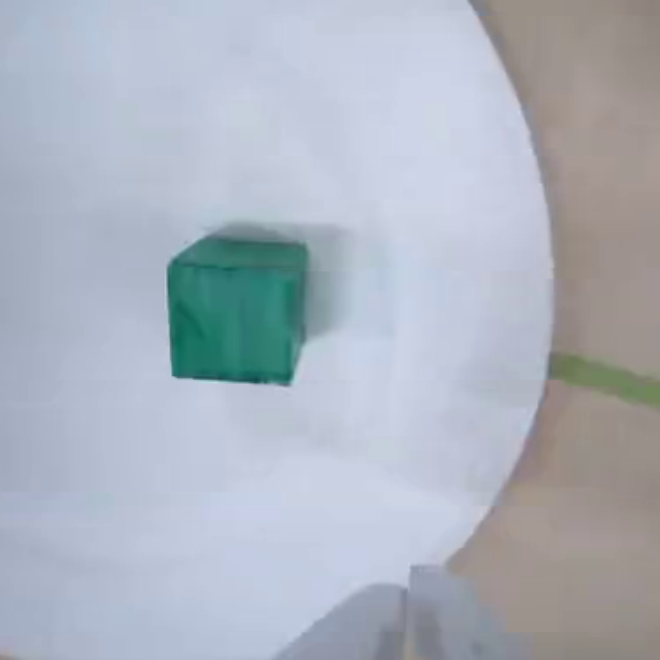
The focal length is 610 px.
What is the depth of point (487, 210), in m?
0.103
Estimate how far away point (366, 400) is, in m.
0.121
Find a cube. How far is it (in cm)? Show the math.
Location: (237, 310)
Opposite edges: (168, 306), (305, 313)
Span in the image = sqrt((305 - 168)^2 + (313 - 306)^2) = 137 px
True span ≈ 2.1 cm
Depth = focal length * true span / span in the image = 610 * 2.1 / 137 = 9.4 cm
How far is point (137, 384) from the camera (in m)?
0.127
